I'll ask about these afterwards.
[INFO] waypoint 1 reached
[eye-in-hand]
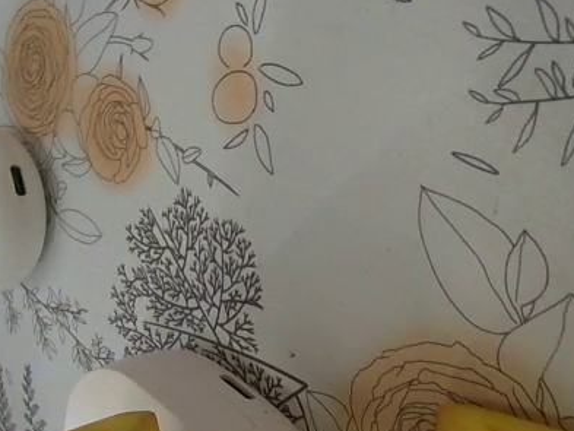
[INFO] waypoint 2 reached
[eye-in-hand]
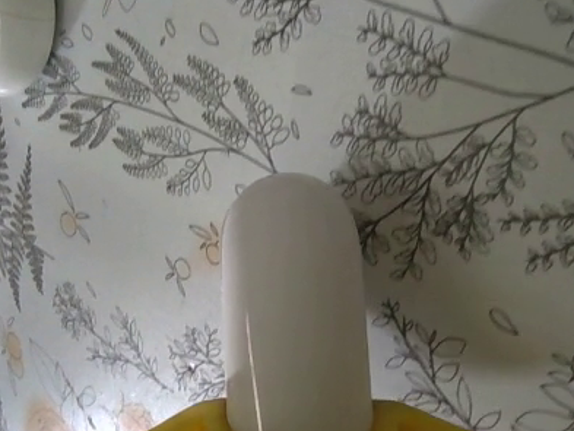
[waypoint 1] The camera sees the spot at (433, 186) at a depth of 9.3 centimetres.
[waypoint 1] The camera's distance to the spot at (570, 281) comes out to 8.0 centimetres.
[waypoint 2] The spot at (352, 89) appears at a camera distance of 10.9 centimetres.
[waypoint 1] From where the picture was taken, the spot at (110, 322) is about 15.1 centimetres away.
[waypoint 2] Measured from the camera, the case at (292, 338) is 7.7 centimetres away.
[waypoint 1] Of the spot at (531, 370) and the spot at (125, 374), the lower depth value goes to the spot at (531, 370).
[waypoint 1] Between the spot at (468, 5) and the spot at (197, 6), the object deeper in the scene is the spot at (197, 6).
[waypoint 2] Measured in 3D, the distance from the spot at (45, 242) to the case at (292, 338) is 13.6 centimetres.
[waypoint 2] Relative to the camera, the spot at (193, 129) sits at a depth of 13.7 centimetres.
